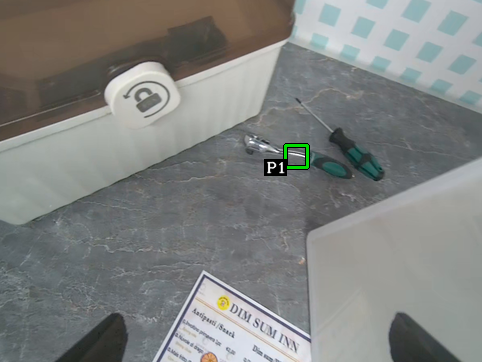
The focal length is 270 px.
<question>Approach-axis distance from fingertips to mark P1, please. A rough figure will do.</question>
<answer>10 inches.</answer>
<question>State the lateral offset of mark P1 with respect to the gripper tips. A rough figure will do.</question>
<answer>2 inches right.</answer>
